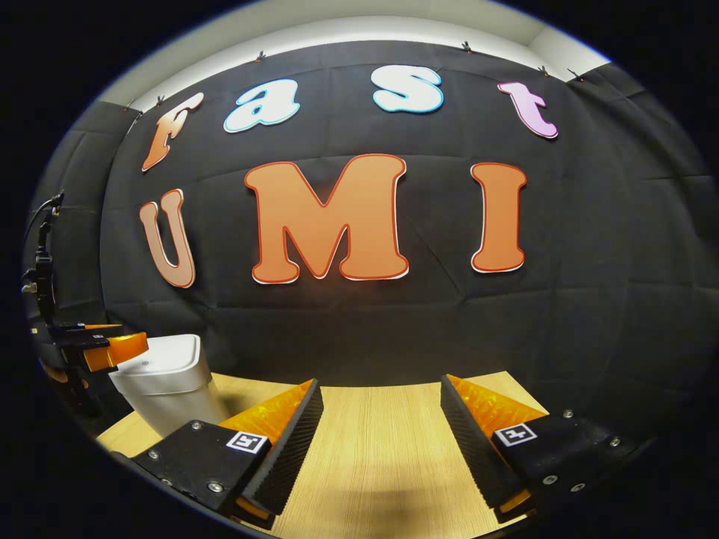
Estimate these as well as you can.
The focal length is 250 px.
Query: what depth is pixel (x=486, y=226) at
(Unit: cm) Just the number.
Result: 54.5
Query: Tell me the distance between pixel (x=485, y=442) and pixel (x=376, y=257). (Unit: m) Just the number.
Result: 0.518
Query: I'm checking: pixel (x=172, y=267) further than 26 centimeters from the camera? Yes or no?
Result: yes
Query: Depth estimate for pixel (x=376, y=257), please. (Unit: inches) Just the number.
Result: 22.3
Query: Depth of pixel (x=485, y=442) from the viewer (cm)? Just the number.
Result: 6.1
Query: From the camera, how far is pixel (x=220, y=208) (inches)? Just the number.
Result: 21.7
